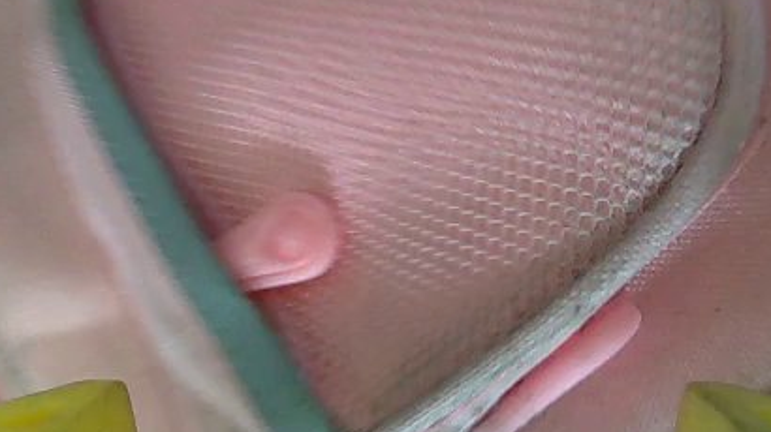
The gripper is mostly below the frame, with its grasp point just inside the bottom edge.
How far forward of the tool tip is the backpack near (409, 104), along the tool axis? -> 0.043 meters
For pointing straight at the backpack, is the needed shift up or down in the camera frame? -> up
